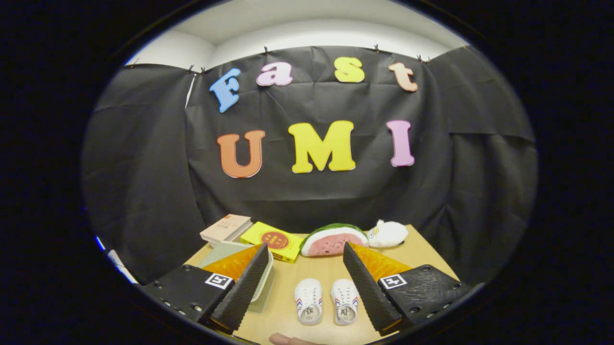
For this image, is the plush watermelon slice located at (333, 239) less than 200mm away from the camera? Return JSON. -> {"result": false}
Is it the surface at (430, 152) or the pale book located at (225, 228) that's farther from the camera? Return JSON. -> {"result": "surface at (430, 152)"}
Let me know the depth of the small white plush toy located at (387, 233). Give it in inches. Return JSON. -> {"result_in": 21.6}
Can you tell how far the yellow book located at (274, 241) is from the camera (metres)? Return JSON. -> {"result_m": 0.588}
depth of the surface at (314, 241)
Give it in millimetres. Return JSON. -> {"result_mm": 570}
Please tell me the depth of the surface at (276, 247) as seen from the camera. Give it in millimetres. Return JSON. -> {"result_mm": 550}
